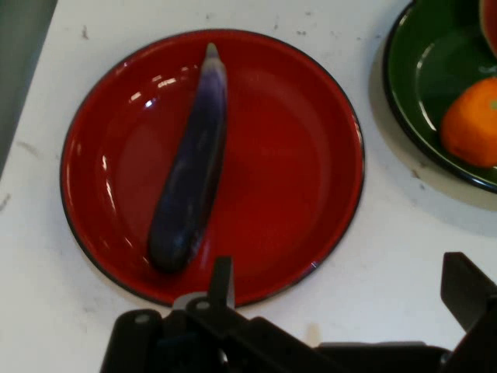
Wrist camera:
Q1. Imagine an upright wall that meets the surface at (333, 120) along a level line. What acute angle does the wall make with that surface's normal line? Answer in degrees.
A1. 54

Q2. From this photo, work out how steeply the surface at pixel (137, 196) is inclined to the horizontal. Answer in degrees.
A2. 2

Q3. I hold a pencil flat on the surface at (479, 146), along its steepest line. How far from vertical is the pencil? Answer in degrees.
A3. 14

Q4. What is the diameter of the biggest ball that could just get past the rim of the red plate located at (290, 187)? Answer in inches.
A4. 9.2

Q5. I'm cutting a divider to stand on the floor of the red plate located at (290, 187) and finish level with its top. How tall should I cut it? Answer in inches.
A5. 1.2

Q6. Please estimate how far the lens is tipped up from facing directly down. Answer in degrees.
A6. 22

